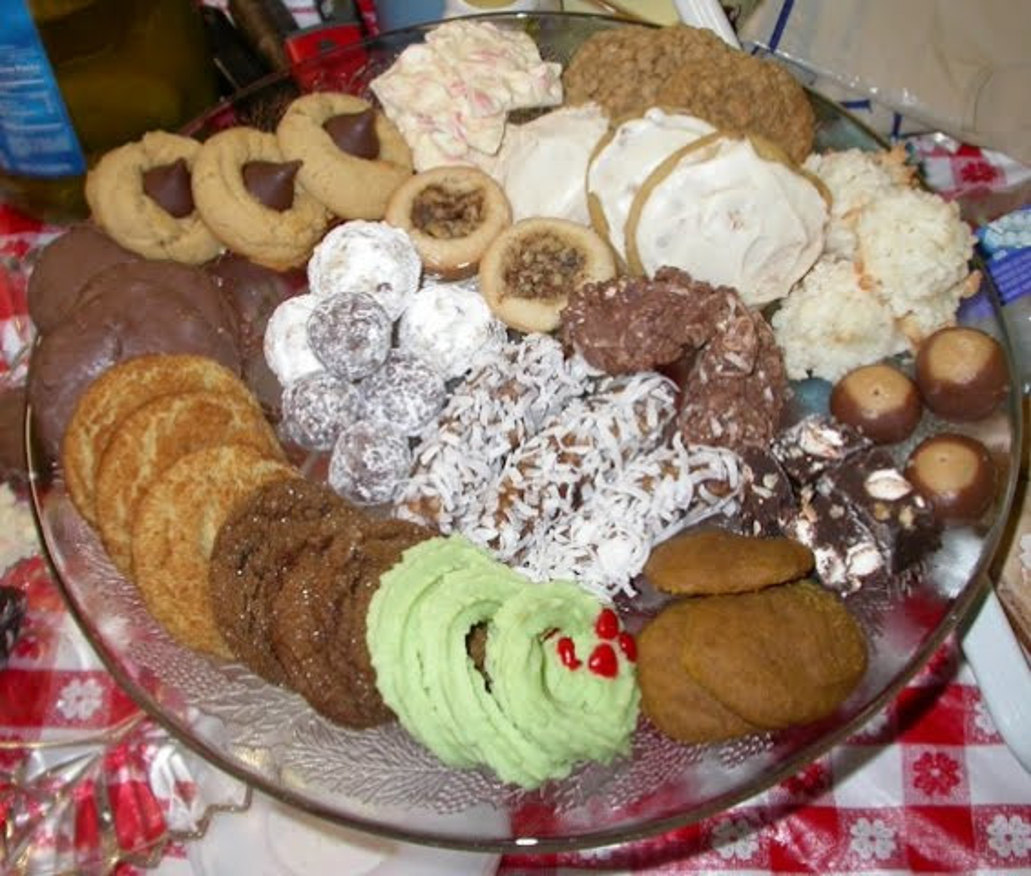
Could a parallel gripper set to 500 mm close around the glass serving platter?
Yes.
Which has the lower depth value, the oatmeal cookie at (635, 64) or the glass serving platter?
The glass serving platter.
